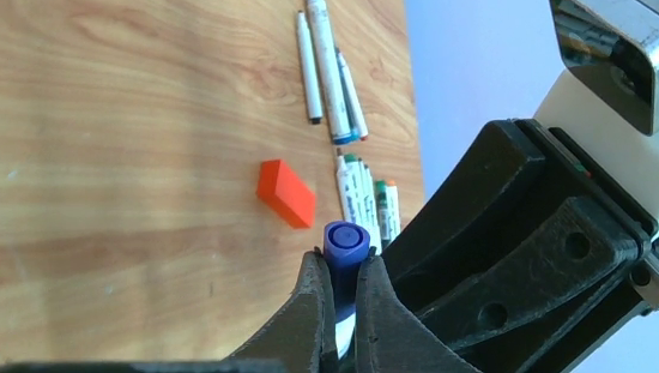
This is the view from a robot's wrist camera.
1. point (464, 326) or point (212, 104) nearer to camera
point (464, 326)
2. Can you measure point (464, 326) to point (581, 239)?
4.4 centimetres
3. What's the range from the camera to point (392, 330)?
9.0 centimetres
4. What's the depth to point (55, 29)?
20.0 centimetres
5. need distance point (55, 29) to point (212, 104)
9.4 centimetres
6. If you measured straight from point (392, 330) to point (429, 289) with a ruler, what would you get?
9.3 centimetres
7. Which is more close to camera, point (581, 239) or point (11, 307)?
point (581, 239)
